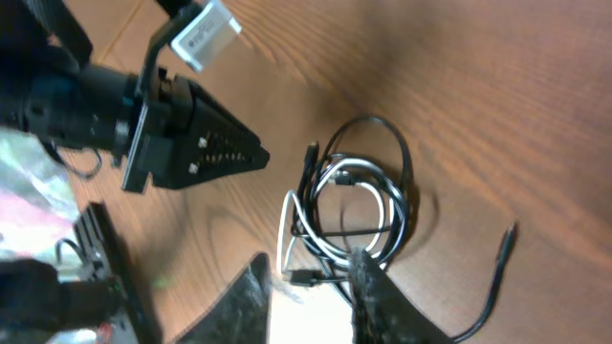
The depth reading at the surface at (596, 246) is 217 mm.
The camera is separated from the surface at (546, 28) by 272 mm.
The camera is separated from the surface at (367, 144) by 331 mm.
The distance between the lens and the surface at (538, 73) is 265 mm.
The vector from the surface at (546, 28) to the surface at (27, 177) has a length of 1108 mm.
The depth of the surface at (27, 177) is 820 mm.
